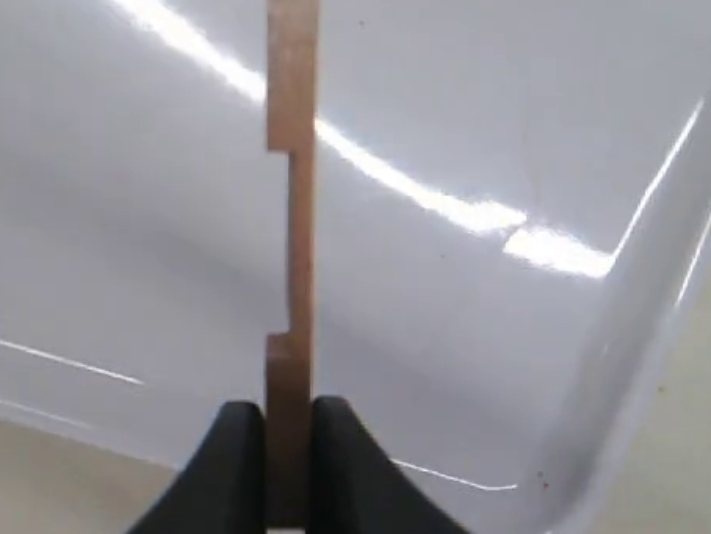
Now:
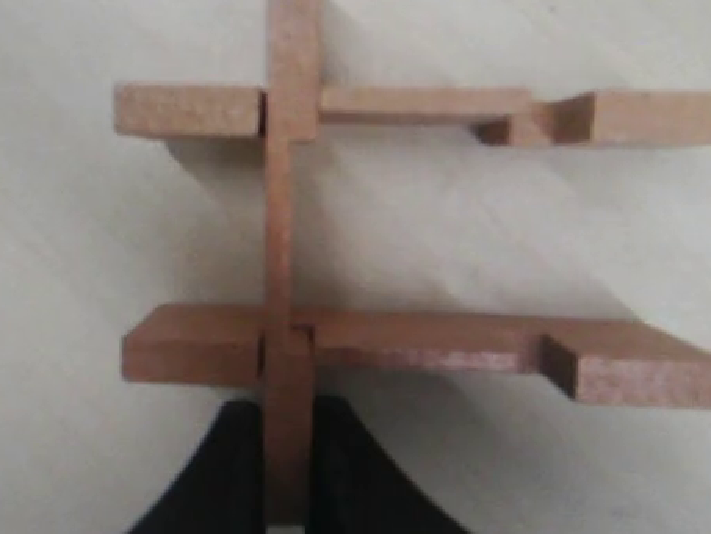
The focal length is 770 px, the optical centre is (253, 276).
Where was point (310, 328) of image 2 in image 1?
moved
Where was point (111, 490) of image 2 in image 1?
out of view
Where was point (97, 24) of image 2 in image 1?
out of view
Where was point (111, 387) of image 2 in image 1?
out of view
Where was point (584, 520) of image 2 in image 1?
out of view
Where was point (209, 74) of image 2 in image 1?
out of view
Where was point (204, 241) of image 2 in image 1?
out of view
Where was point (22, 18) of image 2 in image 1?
out of view
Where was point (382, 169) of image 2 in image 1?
out of view
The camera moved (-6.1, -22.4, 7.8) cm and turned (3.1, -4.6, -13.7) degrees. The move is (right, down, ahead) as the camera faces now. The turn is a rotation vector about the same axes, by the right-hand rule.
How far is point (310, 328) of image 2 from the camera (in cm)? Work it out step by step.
Same point in image 1: it moved, so can't triangulate
Depth by eye ≈ 11.0 cm
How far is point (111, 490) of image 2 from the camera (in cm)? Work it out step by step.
Same point in image 1: out of view, so can't triangulate
Depth by eye ≈ 13.0 cm
